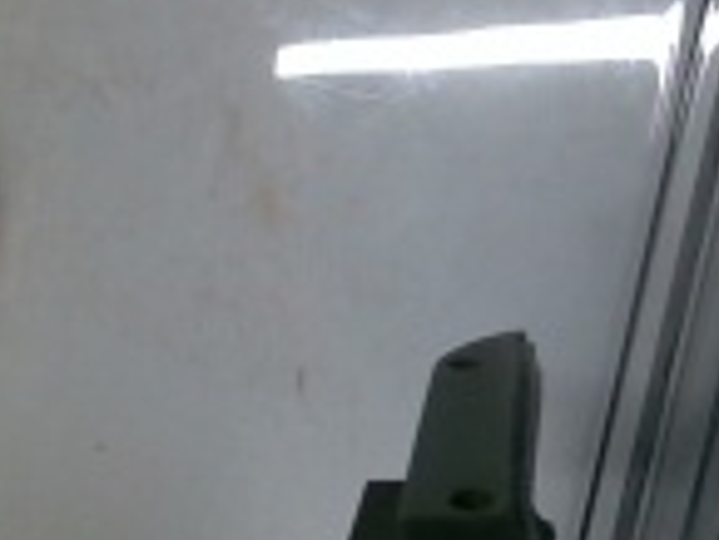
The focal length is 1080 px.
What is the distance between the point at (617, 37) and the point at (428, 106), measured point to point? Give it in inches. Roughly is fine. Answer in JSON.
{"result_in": 1}
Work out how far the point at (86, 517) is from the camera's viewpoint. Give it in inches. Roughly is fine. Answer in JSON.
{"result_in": 7}
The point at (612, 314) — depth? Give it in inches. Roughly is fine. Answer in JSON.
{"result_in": 4}
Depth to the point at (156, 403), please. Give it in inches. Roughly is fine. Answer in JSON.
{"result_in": 6}
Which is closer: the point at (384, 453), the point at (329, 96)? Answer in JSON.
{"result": "point at (384, 453)"}
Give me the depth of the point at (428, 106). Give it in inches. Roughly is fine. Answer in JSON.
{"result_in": 5}
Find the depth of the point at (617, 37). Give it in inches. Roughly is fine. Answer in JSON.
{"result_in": 5}
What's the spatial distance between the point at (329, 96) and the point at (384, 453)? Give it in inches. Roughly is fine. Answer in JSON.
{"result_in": 2}
